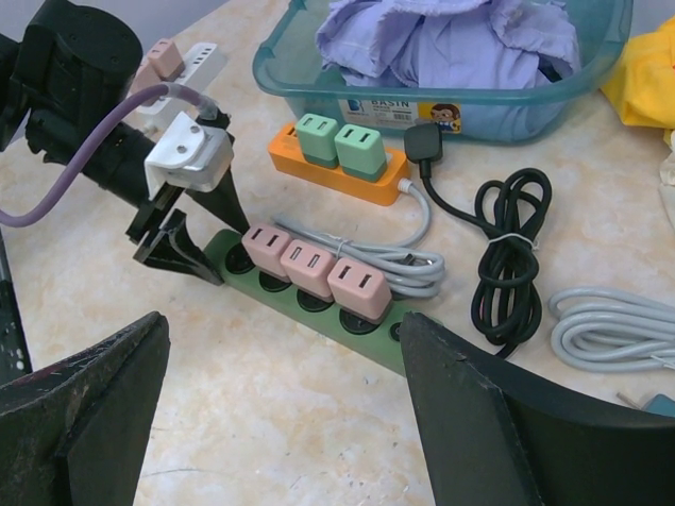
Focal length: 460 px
In the pointing direction, the distance still to close between the jaws and the green socket strip at column 376, row 344 is 9.9 centimeters.
Relative to my fingers, the green socket strip at column 376, row 344 is on my right.
The approach-axis offset between the TCP and the orange power strip at column 380, row 191 is 26.0 centimeters.
The side-to-side move that centers the gripper on the orange power strip at column 380, row 191 is 8.3 centimeters to the right.
The lateral offset of the teal adapter at column 360, row 144 from the gripper fingertips is 6.0 centimeters to the right.
